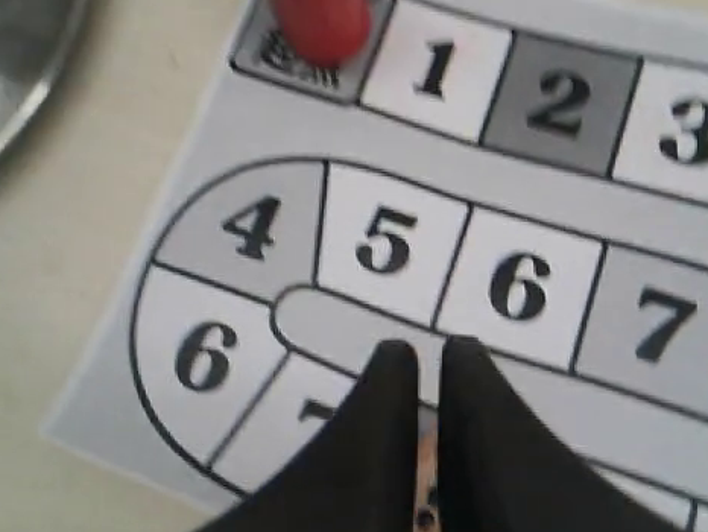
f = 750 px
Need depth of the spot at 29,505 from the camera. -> approx. 26.1 centimeters
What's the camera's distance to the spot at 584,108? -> approx. 25.9 centimeters
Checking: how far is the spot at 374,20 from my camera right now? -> approx. 27.9 centimeters
